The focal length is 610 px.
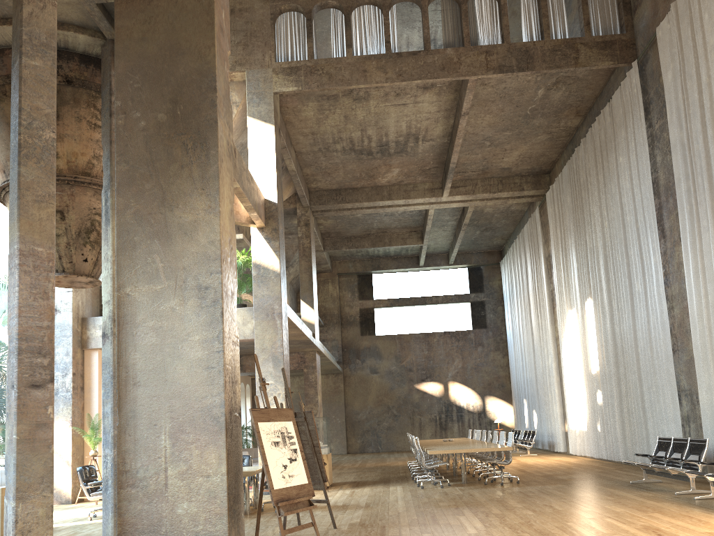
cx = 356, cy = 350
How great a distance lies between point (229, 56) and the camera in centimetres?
1383

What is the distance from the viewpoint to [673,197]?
1205cm

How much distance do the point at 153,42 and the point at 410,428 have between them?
24.2m

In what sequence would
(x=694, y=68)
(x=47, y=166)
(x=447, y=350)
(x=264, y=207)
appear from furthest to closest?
(x=447, y=350)
(x=264, y=207)
(x=694, y=68)
(x=47, y=166)

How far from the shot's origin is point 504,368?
29307mm

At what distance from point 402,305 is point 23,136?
81.6ft

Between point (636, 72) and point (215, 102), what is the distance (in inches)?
411

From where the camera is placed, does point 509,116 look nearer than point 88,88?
No

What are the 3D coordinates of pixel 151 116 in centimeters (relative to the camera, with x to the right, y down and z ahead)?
(-214, -243, 638)

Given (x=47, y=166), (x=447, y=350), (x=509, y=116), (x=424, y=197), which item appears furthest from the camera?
(x=447, y=350)

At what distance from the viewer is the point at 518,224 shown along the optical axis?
25694 mm

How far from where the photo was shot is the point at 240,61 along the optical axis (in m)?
13.8

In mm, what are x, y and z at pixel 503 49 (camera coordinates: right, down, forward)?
(3216, -6621, 13490)

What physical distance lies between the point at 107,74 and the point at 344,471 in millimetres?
12837

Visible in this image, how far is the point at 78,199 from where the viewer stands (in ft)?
28.1

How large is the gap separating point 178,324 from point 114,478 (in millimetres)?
2226

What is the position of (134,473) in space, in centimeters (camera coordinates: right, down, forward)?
(-216, 119, 595)

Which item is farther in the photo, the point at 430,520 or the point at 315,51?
the point at 315,51

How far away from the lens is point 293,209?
2115cm

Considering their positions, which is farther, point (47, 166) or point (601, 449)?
point (601, 449)

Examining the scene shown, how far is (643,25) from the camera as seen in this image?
12.9 m

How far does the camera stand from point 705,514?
758 cm

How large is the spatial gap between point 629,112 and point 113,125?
1108 cm
